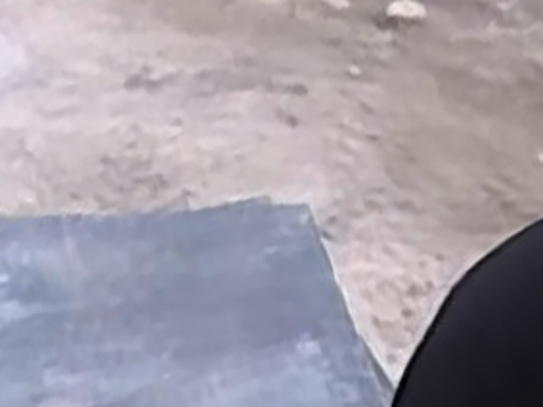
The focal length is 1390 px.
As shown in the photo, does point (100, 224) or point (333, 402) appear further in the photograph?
point (100, 224)

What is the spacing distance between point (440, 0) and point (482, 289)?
109.6cm

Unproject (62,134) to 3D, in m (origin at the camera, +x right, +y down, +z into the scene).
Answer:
(-0.176, -0.058, 1.166)

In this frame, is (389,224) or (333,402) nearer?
(333,402)

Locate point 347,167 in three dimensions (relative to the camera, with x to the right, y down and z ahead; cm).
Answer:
(6.4, -3.1, 119.2)

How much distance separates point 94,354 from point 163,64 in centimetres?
56.9

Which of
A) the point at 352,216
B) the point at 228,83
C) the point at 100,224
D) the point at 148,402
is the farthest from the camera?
the point at 228,83

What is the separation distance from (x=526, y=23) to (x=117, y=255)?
74.3 centimetres

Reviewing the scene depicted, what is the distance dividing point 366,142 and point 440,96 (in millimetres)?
111

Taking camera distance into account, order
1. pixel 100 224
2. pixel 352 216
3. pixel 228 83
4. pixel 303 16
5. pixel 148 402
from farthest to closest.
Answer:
pixel 303 16
pixel 228 83
pixel 352 216
pixel 100 224
pixel 148 402

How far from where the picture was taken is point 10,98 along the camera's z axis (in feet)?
3.969

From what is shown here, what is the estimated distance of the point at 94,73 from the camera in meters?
1.295

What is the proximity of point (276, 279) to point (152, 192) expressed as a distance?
0.293 meters

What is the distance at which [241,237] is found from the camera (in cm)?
91.7

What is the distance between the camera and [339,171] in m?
1.186

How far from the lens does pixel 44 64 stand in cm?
129.0

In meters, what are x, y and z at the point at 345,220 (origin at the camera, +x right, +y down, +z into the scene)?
(0.059, 0.014, 1.124)

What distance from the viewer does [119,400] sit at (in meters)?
0.768

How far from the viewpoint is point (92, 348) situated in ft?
2.629

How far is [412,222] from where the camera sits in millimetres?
1147

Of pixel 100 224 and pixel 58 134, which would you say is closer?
pixel 100 224

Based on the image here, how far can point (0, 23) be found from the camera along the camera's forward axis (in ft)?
4.347

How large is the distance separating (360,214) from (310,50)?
0.272 metres
